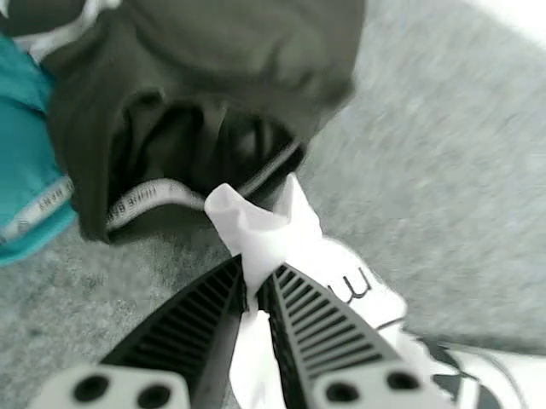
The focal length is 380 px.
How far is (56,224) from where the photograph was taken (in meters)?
0.184

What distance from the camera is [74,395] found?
0.068 meters

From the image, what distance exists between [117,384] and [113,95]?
0.121 metres

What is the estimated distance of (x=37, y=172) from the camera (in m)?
0.191

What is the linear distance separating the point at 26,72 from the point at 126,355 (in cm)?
16.6

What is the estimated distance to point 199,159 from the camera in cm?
20.2

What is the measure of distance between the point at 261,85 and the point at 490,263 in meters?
0.191

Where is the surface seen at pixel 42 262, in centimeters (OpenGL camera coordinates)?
(-11.3, -2.8, -19.0)

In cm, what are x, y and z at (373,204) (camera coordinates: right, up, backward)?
(6.4, 0.1, -24.4)

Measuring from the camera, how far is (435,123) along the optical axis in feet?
0.882

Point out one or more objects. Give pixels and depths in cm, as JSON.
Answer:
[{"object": "dark olive shirt", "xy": [214, 95], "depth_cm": 19.9}]

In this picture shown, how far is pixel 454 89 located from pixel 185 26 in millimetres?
194

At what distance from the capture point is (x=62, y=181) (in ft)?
0.644

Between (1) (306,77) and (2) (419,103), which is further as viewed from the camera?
(2) (419,103)

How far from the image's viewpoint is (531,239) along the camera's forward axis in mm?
272

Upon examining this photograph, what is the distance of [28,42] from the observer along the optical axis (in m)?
0.185

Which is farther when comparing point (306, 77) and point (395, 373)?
point (306, 77)

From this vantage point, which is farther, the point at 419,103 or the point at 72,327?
the point at 419,103
